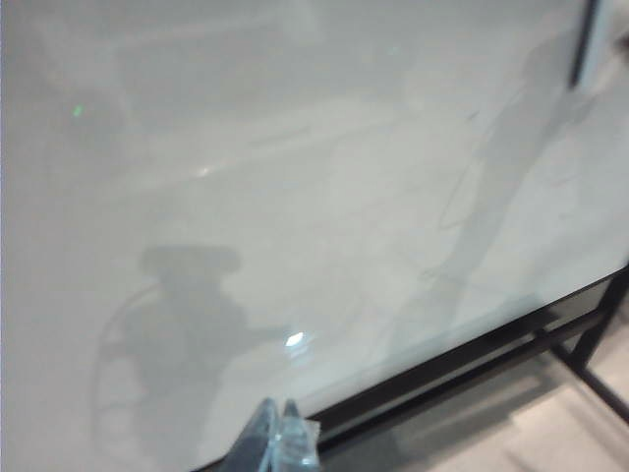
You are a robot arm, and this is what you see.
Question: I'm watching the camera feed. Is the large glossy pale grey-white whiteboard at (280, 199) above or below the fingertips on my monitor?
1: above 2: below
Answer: 1

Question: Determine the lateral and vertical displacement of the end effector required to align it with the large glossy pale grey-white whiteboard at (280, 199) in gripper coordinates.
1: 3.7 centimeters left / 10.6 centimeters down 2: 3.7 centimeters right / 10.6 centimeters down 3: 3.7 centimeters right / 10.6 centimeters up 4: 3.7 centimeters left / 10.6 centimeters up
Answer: 1

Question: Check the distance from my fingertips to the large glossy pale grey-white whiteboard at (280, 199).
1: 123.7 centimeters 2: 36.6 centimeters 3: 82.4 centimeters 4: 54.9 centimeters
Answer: 2

